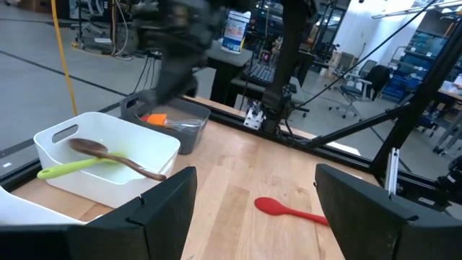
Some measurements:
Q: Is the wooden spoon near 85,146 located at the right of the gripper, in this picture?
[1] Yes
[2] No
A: [2] No
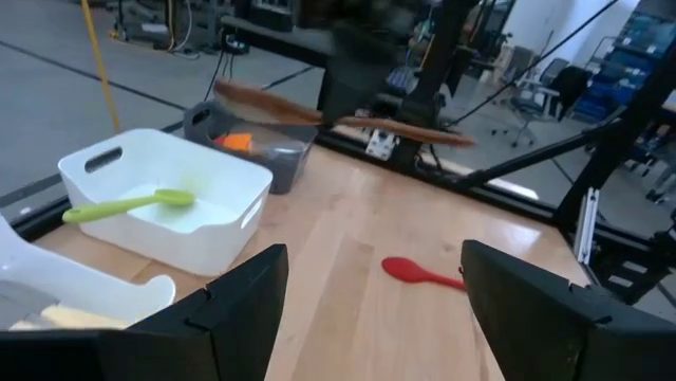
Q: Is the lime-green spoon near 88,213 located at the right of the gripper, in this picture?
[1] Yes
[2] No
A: [2] No
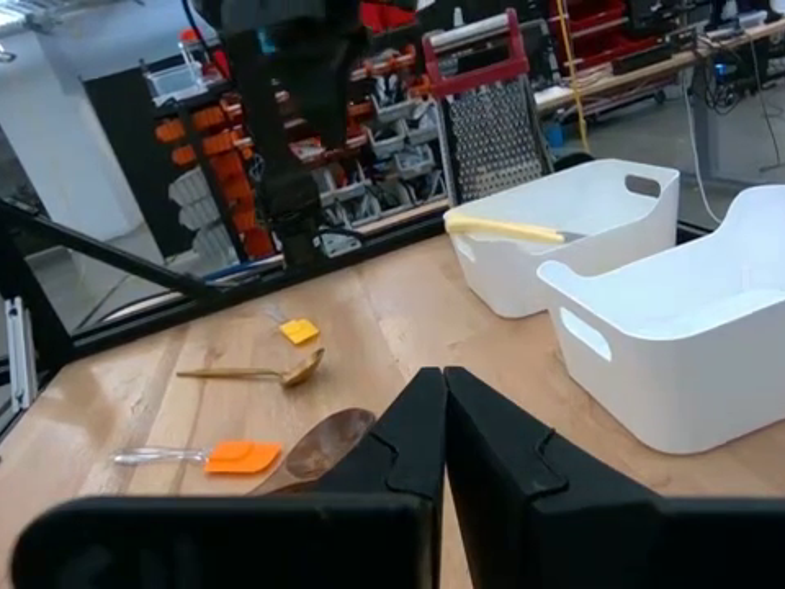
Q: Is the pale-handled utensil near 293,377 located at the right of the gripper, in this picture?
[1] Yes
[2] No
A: [2] No
